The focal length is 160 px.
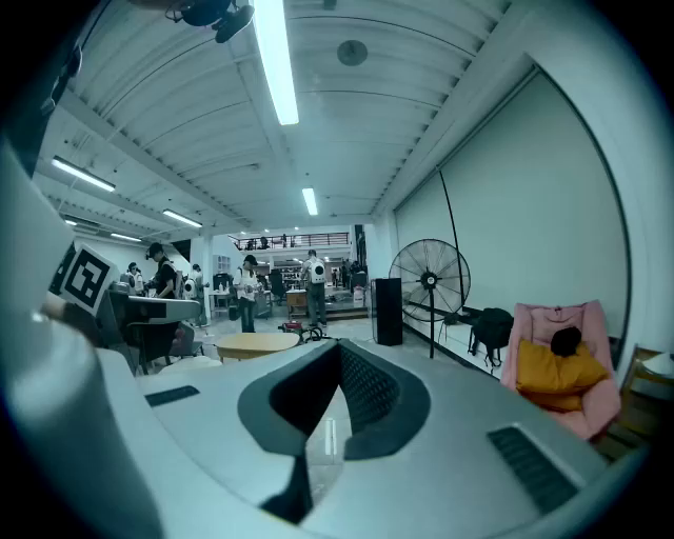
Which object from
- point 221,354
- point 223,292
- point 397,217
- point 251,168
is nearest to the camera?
point 221,354

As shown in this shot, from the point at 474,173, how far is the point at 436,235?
1.080m

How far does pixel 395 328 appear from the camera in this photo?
2355 mm

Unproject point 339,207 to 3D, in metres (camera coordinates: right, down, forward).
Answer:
(0.024, -1.610, 4.219)

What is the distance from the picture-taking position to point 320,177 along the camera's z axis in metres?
2.743

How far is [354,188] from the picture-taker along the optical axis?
324.1 centimetres

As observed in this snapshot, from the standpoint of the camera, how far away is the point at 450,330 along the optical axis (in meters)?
1.782

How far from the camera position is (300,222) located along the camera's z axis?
4660 millimetres

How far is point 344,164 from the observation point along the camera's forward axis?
240.8 cm

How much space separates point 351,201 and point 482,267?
3200 millimetres

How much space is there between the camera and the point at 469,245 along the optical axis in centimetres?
162.8

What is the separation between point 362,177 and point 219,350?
11.450ft

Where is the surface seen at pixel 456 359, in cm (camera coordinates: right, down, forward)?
(152.0, 120.5, 160.3)

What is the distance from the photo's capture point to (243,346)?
4.900 ft

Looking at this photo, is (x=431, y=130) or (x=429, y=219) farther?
(x=429, y=219)

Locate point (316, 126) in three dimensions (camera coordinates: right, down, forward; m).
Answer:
(-0.276, -1.728, 1.586)

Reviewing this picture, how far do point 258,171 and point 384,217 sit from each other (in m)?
2.987

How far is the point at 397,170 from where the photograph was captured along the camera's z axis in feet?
8.341

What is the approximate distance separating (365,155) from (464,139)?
141.6 cm

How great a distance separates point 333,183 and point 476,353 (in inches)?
138.72

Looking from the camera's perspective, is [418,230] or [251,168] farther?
[418,230]

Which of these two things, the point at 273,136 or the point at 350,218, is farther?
the point at 350,218

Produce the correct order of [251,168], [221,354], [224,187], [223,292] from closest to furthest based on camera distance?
[221,354] → [251,168] → [224,187] → [223,292]
